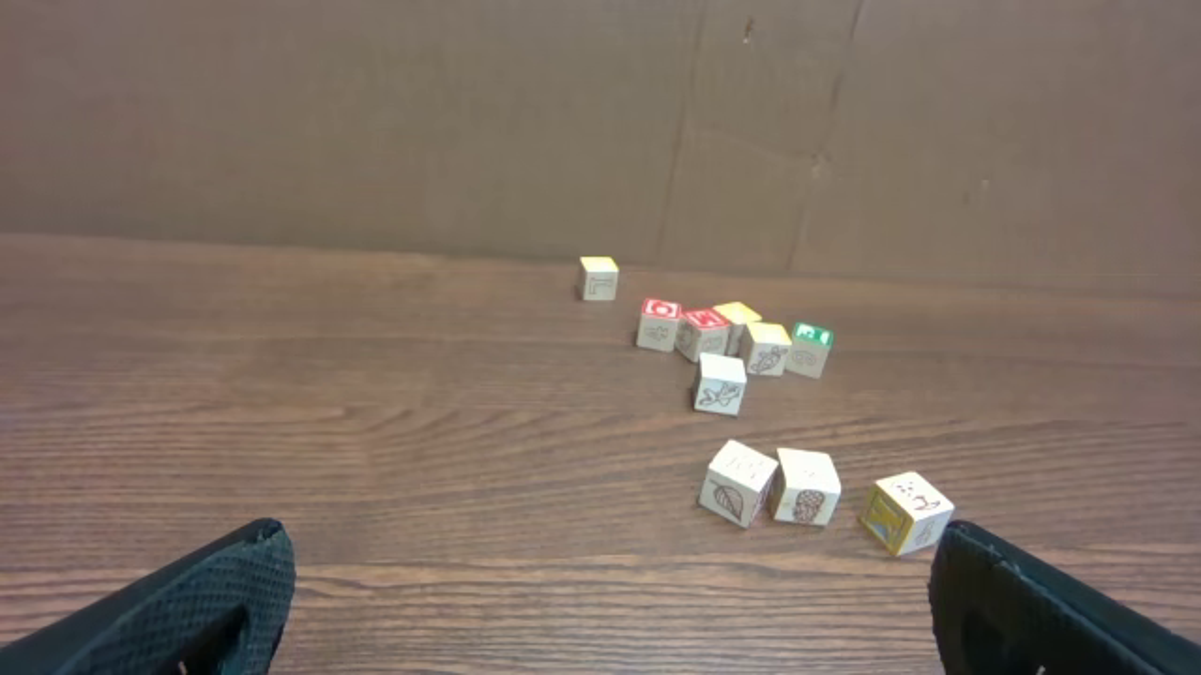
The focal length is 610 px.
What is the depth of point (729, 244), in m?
0.639
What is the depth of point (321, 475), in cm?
33.5
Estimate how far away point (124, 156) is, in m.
0.544
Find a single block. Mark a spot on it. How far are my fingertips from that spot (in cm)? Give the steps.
Where the fingertips would meet: at (596, 555), depth ≈ 9.5 cm
Single block: at (723, 383), depth ≈ 41.0 cm
Forward = object depth - fingertip depth = 41.0 - 9.5 = 31.5 cm
Right of the fingertips ≈ 8.2 cm
Down from the fingertips ≈ -0.4 cm
Total distance = √(forward² + right² + down²) = √(31.5² + 8.2² + (-0.4)²) = 32.6 cm
